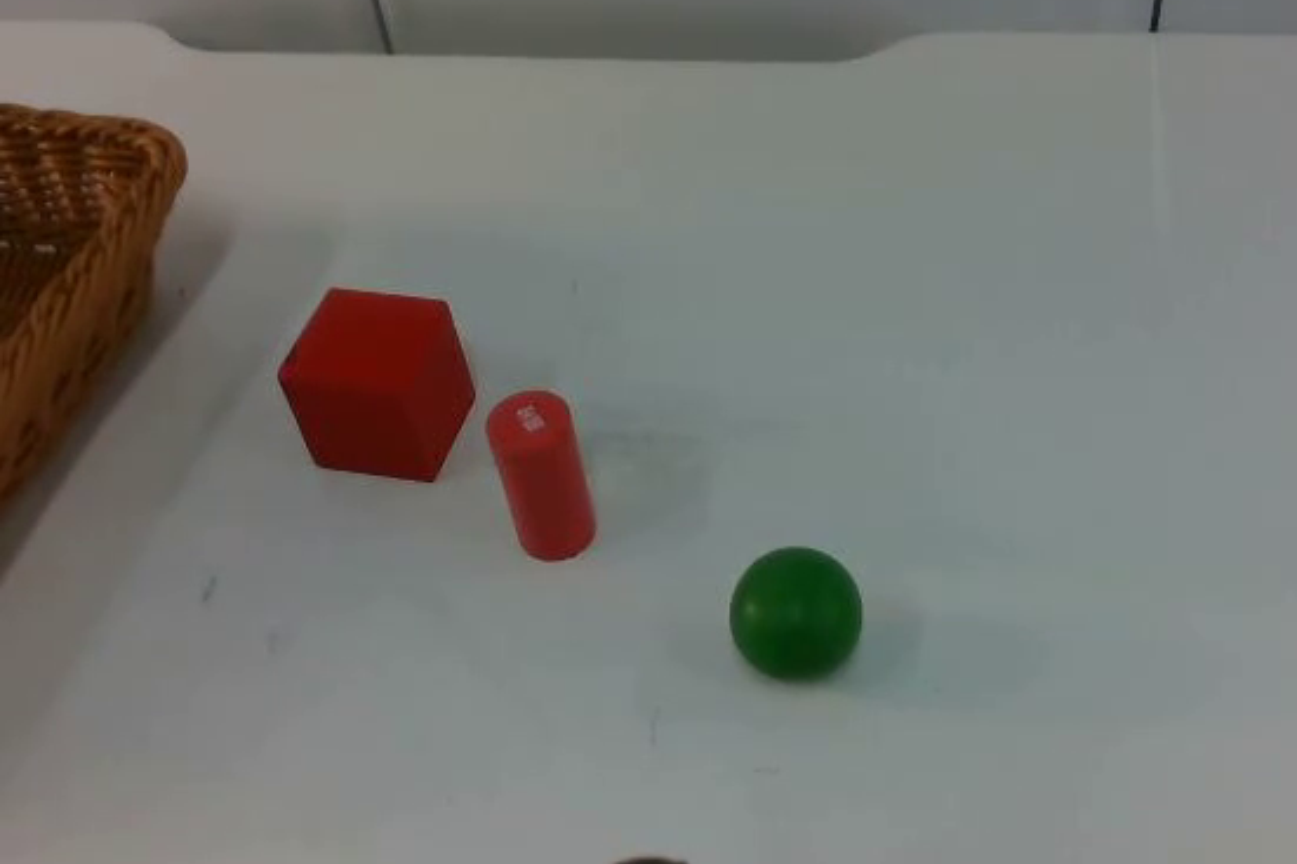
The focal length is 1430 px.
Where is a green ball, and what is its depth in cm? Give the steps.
Position in the image: (796, 608)
Endpoints: (795, 547), (795, 679)
Span in pixels = 679 - 547 = 132 px
Physical span ≈ 4.3 cm
Depth = focal length * physical span / span in pixels = 1430 * 4.3 / 132 = 46.6 cm
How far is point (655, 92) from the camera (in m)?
0.717
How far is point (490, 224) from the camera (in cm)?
65.1
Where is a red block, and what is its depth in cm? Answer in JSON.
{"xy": [373, 375], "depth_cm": 51.0}
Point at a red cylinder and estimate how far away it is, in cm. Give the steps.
Position in the image: (530, 432)
Endpoints: (504, 485), (582, 465)
Span in pixels = sqrt((582 - 504)^2 + (485 - 465)^2) = 81 px
Physical span ≈ 2.7 cm
Depth = focal length * physical span / span in pixels = 1430 * 2.7 / 81 = 47.7 cm
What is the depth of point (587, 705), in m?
0.475
